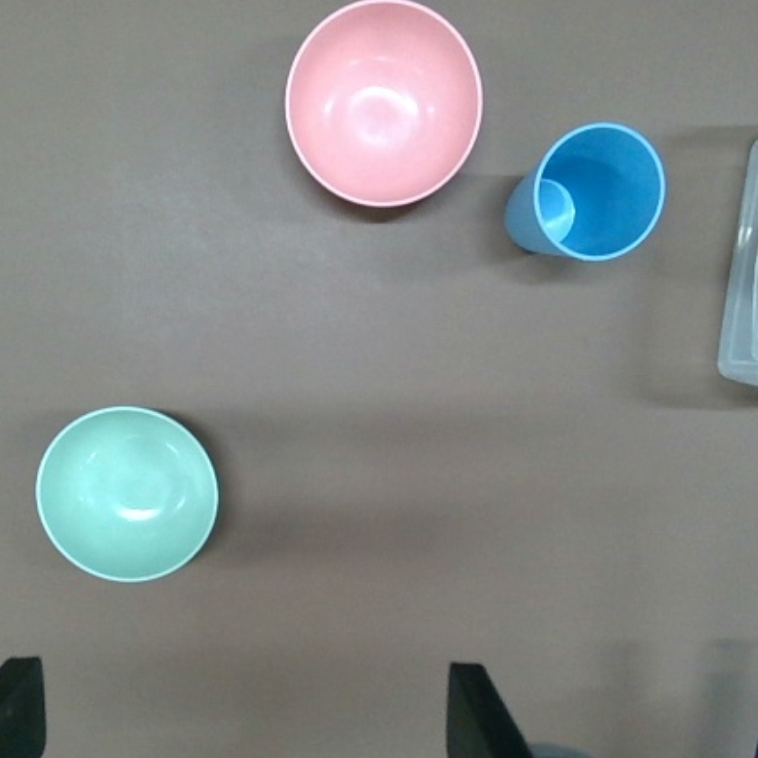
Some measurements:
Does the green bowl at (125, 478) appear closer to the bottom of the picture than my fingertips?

No.

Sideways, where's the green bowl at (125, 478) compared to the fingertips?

Estimate: 12 centimeters to the left.

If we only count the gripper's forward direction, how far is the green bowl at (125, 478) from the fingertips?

Roughly 39 centimeters.

